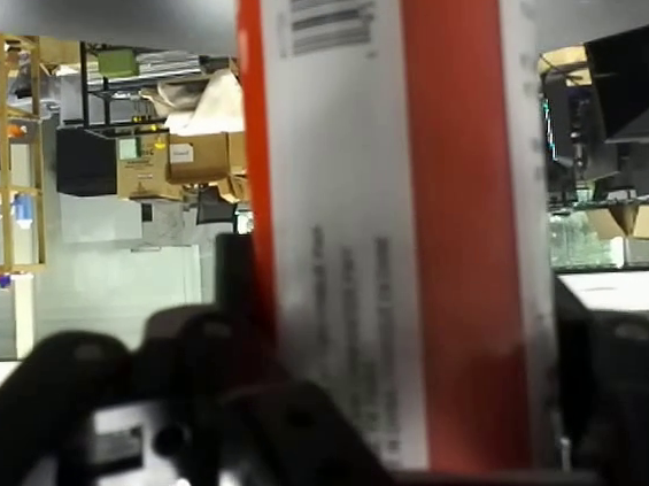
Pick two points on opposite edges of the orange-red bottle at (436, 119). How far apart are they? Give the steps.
Real span ≈ 4.5 cm
Opposite edges: (248, 132), (539, 112)
Span in pixels = √((539 - 248)² + (132 - 112)²) = 292 px
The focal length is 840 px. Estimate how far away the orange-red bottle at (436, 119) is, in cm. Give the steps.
Distance = focal length × real span / span in pixels = 840 × 4.5 / 292 = 12.9 cm
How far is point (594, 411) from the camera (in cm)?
11.5
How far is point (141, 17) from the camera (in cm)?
26.4
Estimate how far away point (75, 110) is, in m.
3.58
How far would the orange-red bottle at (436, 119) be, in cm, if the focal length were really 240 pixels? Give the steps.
Distance = focal length × real span / span in pixels = 240 × 4.5 / 292 = 3.7 cm
